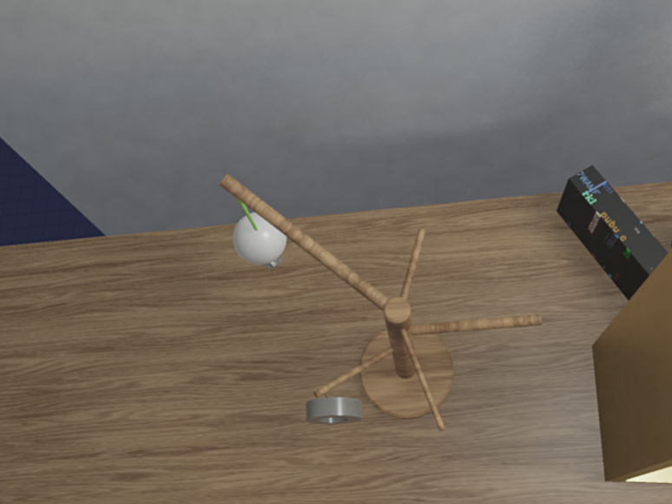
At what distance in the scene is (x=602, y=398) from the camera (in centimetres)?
80.1

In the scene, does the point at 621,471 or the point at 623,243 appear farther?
the point at 623,243

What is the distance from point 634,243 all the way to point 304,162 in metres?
0.721

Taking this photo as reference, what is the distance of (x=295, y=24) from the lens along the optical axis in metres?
1.005

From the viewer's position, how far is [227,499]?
0.840 m

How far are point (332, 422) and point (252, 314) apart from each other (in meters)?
0.229

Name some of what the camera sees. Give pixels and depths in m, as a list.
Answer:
- box (610,231): 0.817 m
- bulb (258,242): 0.724 m

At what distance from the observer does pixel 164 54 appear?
3.452 ft

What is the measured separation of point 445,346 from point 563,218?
24.4cm

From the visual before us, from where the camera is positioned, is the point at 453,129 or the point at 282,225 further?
the point at 453,129

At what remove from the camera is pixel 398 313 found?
634 millimetres

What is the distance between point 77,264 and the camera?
99.7 cm

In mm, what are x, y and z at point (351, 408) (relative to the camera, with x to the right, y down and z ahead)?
(16, 168, 725)

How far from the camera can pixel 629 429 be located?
0.692m

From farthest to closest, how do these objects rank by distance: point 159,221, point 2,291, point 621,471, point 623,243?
point 159,221, point 2,291, point 623,243, point 621,471

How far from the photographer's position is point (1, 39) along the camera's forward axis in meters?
1.007

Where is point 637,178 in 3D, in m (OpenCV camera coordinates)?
(0.664, -0.163, 1.487)

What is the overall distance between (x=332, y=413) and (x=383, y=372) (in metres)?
0.159
